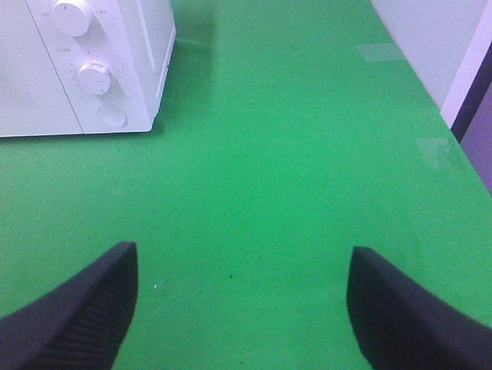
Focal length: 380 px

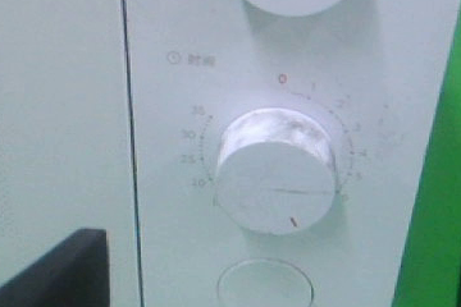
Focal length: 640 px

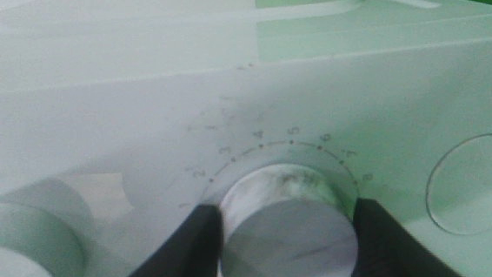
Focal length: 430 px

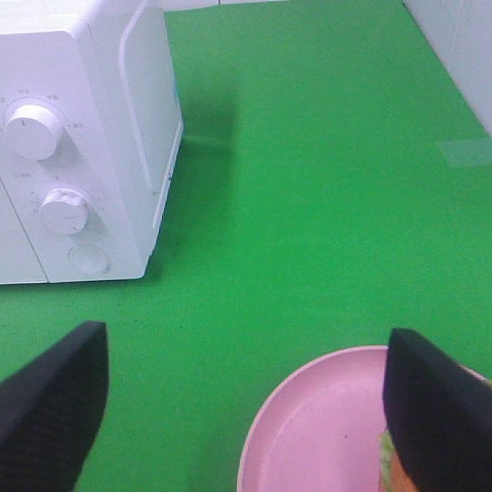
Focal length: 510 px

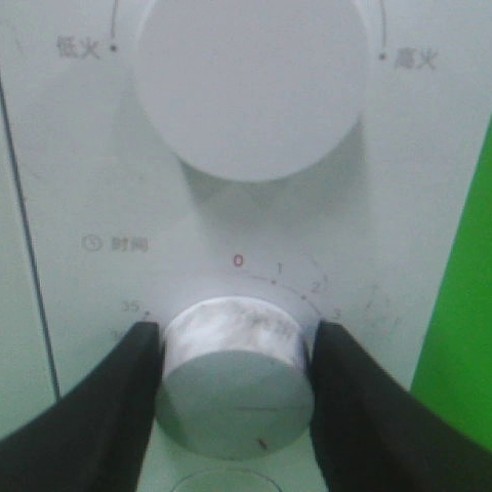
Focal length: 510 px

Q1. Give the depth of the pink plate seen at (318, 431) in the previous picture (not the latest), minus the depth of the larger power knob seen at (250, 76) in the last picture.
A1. 11.4 inches

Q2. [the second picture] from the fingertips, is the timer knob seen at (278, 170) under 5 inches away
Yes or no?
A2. yes

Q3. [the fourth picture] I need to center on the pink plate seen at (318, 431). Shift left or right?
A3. right

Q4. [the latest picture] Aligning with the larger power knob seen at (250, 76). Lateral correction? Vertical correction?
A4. 0.1 inches right, 2.6 inches up

